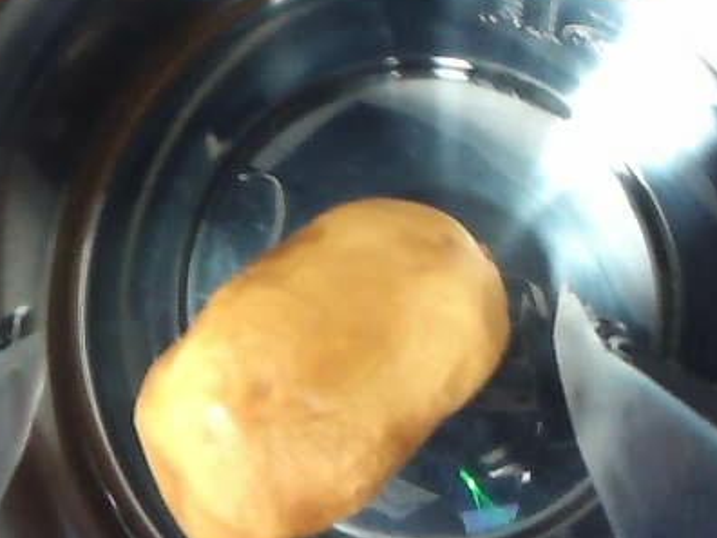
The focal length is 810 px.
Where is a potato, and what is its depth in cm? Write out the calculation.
Location: (328, 357)
Endpoints: (175, 518), (459, 224)
Size in the image = √((459 - 175)² + (518 - 224)²) = 409 px
Real size ≈ 8.8 cm
Depth = focal length · real size / size in the image = 810 · 8.8 / 409 = 17.4 cm
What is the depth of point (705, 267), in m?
0.199
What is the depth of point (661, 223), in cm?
21.2
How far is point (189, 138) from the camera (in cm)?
23.6
